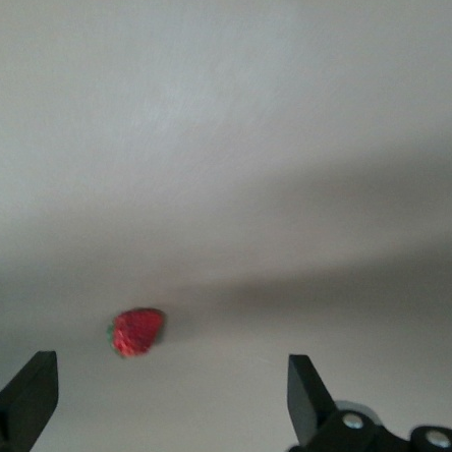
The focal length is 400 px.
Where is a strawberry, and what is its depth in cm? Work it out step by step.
Location: (132, 331)
Edge pixels: (108, 332), (157, 332)
Span in the image = 157 - 108 = 49 px
True span ≈ 3.6 cm
Depth = focal length · true span / span in the image = 400 · 3.6 / 49 = 29.4 cm
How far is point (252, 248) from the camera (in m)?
0.254
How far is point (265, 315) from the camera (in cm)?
26.2
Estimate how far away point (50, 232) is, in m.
0.288
